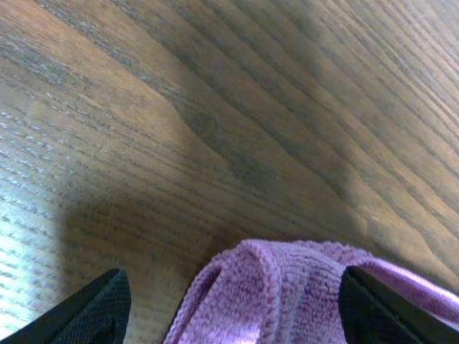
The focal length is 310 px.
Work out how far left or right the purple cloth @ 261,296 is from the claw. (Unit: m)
Right by 0.012 meters

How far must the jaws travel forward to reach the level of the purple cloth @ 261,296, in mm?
Approx. 8 millimeters

